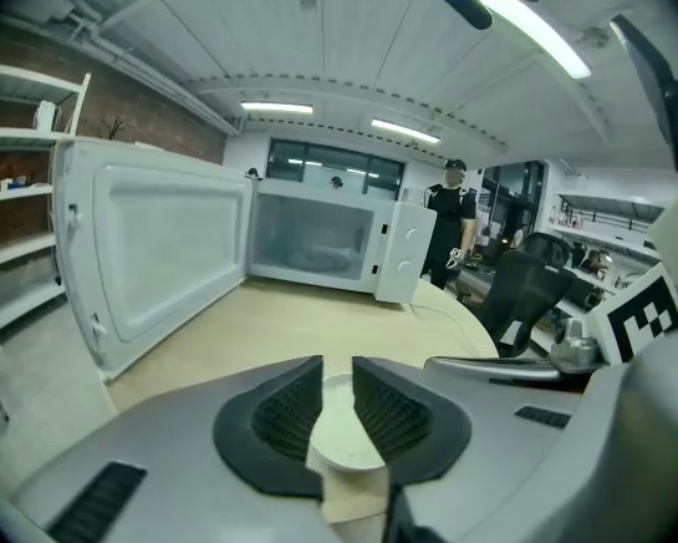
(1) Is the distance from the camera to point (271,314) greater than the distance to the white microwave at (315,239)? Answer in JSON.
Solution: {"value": false}
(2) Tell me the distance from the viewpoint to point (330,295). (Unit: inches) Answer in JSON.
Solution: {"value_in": 18.7}
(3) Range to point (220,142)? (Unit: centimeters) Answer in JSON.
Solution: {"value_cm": 340.0}
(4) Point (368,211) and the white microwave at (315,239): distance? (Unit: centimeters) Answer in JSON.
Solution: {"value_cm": 14.4}
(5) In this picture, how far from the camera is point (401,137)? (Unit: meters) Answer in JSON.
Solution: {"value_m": 3.490}
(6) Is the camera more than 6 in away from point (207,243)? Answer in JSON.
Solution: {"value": true}
